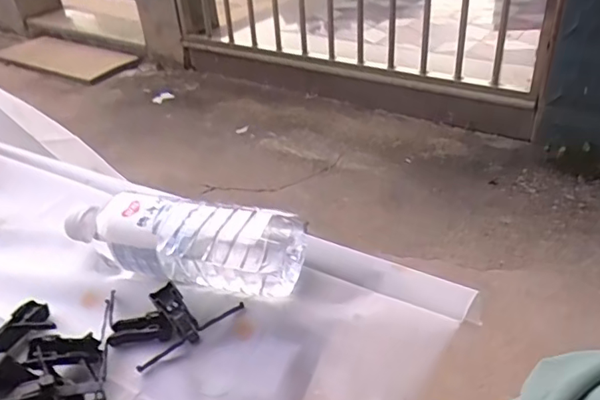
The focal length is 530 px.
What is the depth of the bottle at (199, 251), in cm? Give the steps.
Endpoints: (64, 224), (303, 258)
Actual span ≈ 20.3 cm
Apparent span = √((303 − 64)² + (258 − 224)²) = 241 px
Depth = focal length × actual span / apparent span = 530 × 20.3 / 241 = 44.6 cm
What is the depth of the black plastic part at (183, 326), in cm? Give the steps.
Endpoints: (106, 343), (243, 303)
Actual span ≈ 10.7 cm
Apparent span = √((243 − 106)² + (343 − 303)²) = 143 px
Depth = focal length × actual span / apparent span = 530 × 10.7 / 143 = 39.7 cm
